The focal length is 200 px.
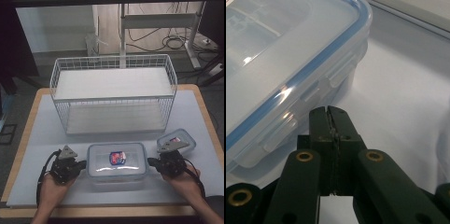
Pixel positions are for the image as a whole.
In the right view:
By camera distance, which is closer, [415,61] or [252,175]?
[252,175]

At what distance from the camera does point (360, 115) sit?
0.156m

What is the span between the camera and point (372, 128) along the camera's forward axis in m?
0.151

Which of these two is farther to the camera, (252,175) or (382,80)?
(382,80)

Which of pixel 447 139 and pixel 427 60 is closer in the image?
pixel 447 139

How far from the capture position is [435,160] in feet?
0.465

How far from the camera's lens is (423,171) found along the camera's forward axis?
0.138 meters

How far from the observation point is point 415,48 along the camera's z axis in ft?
0.620

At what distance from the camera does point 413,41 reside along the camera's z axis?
19.3 cm

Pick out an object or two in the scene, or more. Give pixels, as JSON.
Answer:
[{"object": "box", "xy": [227, 70]}]

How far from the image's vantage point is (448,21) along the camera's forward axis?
7.24 inches

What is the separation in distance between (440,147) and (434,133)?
1.0 cm

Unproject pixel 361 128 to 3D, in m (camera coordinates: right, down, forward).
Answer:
(0.016, 0.012, 0.150)

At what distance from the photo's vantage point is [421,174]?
137 millimetres

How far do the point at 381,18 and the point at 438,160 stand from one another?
14.3 cm

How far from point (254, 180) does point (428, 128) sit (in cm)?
12.5

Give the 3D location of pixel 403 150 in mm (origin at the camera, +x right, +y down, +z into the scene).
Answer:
(43, 26, 144)

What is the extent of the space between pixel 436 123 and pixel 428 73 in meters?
0.045
